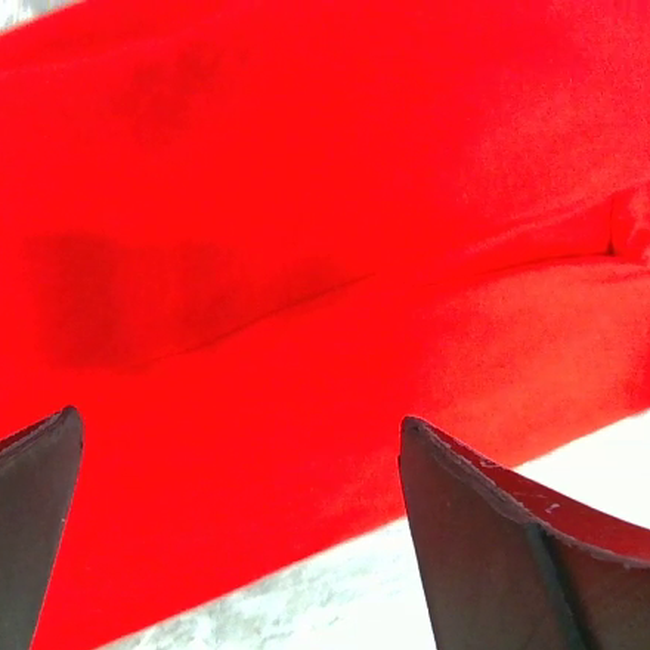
Need depth of the red cloth near column 248, row 229 from the camera. Use inches.

approximately 7.1 inches

